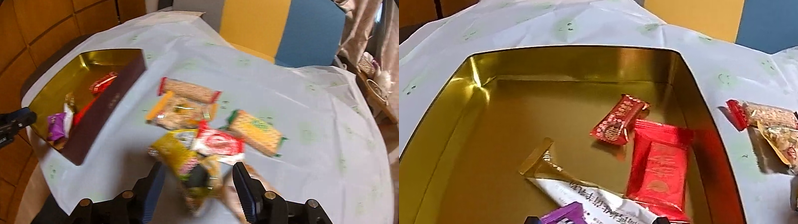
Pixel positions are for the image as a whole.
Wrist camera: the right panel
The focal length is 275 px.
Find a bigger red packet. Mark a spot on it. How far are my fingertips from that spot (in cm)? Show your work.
Where the fingertips would meet: pixel (595, 220), depth ≈ 13.1 cm
Bigger red packet: pixel (661, 168), depth ≈ 23.8 cm
Forward = object depth - fingertip depth = 23.8 - 13.1 = 10.7 cm
Right of the fingertips ≈ 5.8 cm
Down from the fingertips ≈ -1.7 cm
Distance = √(forward² + right² + down²) = √(10.7² + 5.8² + (-1.7)²) = 12.3 cm
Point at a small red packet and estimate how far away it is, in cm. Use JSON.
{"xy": [617, 120], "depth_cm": 27.4}
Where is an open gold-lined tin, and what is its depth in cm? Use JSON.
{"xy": [424, 158], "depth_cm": 23.6}
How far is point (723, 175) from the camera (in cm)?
20.2
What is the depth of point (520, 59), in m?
0.337
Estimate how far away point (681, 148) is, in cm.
26.1
